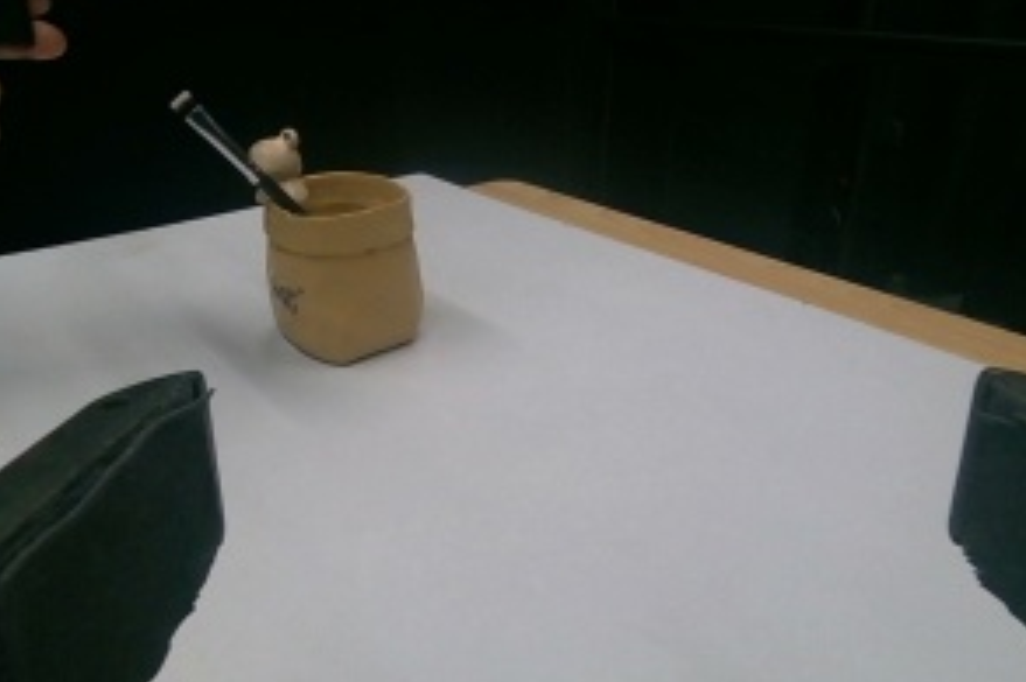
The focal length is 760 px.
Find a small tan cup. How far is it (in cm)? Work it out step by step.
Location: (341, 250)
Opposite edges: (271, 276), (413, 257)
Size in the image = √((413 − 271)² + (276 − 257)²) = 143 px
Actual size ≈ 6.9 cm
Distance from the camera = focal length × actual size ÷ size in the image = 760 × 6.9 ÷ 143 = 36.7 cm
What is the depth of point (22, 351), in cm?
38.8
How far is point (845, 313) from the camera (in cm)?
46.2
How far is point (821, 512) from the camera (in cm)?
27.0
